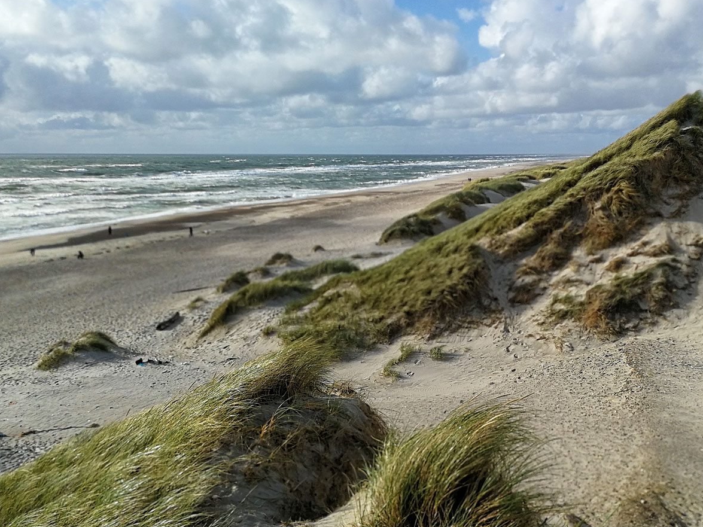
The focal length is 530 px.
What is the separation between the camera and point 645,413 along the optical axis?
6777mm

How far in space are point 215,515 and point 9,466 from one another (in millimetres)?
5182

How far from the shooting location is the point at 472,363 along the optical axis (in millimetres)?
9737

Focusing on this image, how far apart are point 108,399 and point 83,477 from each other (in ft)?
22.8

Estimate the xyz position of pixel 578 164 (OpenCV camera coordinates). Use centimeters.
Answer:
(645, -283, 1444)

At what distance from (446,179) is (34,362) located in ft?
222

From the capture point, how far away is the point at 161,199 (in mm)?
52627

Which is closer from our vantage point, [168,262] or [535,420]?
[535,420]

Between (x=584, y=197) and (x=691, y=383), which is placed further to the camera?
(x=584, y=197)

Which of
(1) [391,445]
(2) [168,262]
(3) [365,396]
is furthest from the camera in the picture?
(2) [168,262]

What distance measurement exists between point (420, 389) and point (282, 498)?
500cm

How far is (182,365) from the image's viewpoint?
41.2ft

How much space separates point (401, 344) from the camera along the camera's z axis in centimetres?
1090

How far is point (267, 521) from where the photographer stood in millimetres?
3819

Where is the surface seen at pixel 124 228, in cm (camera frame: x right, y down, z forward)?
(-1434, -226, 3503)

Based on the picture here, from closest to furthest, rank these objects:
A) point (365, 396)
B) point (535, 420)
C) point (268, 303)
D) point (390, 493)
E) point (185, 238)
point (390, 493) < point (535, 420) < point (365, 396) < point (268, 303) < point (185, 238)

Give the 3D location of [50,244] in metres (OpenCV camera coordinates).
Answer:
(-16.15, -1.05, 30.17)

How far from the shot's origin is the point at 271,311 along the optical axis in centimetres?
1508

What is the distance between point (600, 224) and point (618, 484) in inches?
295

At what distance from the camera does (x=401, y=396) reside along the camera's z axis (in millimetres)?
8586

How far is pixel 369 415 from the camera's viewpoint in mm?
5693

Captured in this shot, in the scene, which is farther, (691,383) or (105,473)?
(691,383)

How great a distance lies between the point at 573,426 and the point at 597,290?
14.2ft
